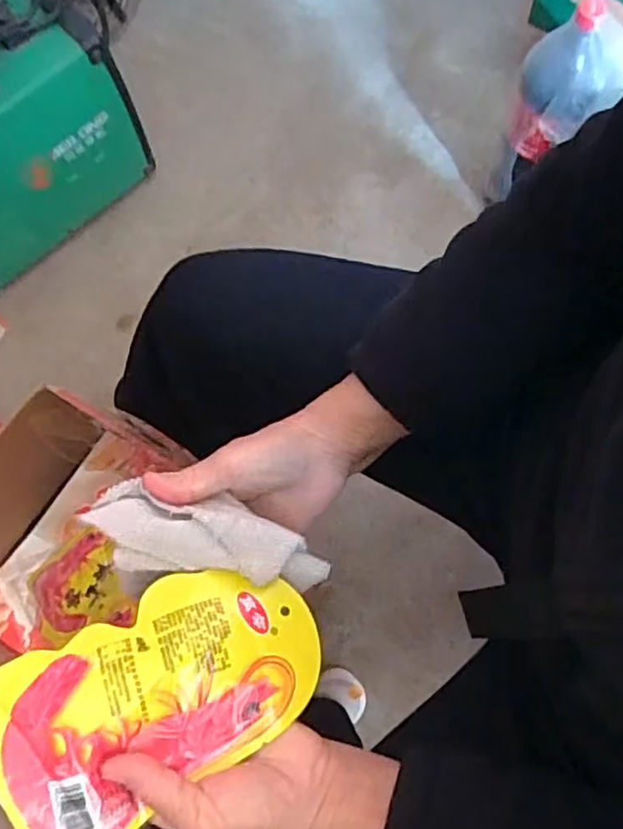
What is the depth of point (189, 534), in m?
0.355
